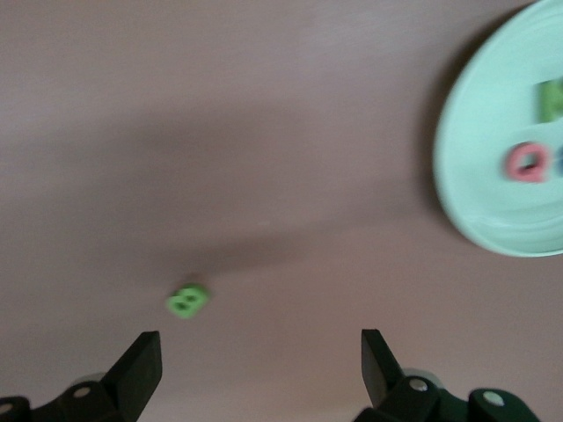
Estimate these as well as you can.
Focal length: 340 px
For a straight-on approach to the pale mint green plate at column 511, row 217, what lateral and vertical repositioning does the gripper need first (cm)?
21 cm right, then 4 cm up

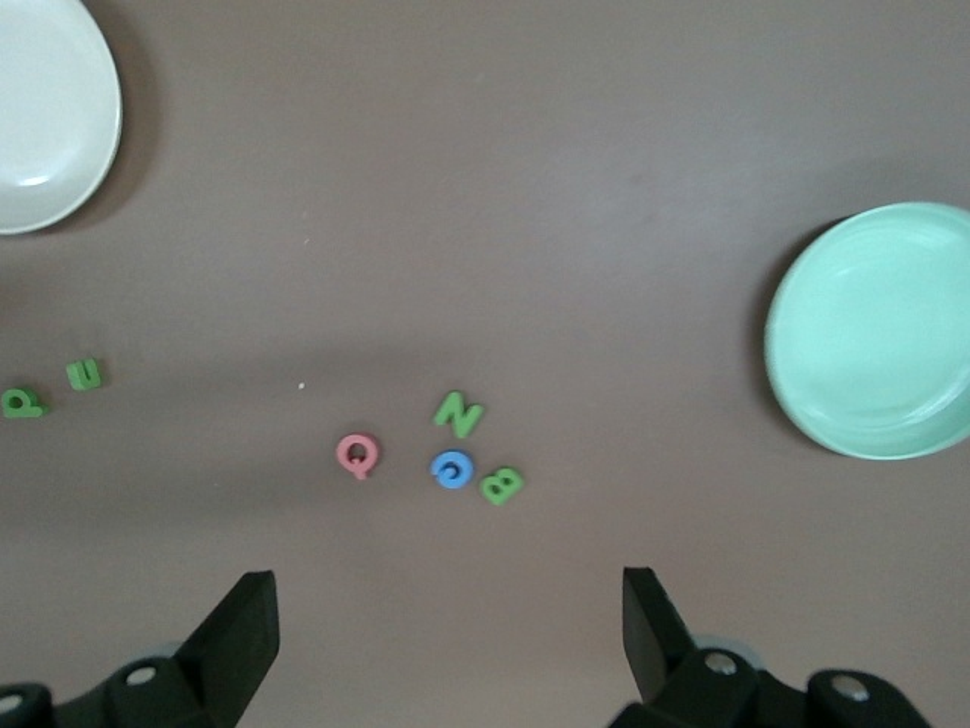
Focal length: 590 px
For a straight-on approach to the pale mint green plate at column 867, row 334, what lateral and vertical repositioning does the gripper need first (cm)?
32 cm right, then 5 cm up

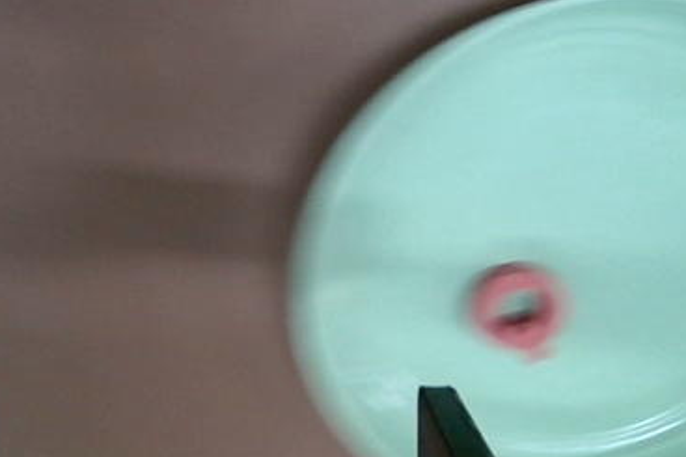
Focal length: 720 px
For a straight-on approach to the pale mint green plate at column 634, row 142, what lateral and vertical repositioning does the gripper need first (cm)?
14 cm right, then 5 cm up

